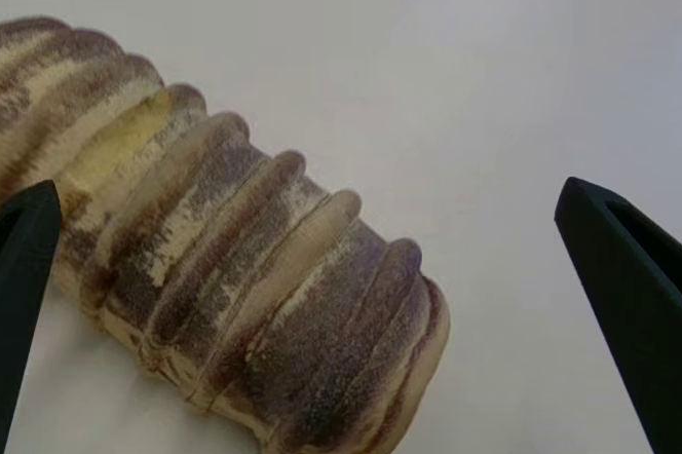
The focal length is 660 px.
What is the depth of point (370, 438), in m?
0.153
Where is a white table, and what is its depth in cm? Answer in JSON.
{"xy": [525, 34], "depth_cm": 29.7}
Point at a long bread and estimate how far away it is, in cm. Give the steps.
Location: (176, 250)
Endpoints: (103, 330), (252, 144)
Size in the image = sqrt((252 - 103)**2 + (330 - 144)**2) = 238 px
Actual size ~ 6.0 cm
Distance = focal length * actual size / size in the image = 660 * 6.0 / 238 = 16.6 cm
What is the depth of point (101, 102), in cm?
16.6
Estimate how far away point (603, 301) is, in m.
0.107
